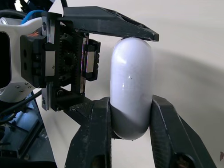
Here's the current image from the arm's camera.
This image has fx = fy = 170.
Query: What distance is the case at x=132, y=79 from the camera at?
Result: 0.08m
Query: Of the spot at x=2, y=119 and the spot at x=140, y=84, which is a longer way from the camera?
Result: the spot at x=2, y=119
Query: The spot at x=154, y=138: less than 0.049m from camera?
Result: no
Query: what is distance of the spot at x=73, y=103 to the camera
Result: 0.14m
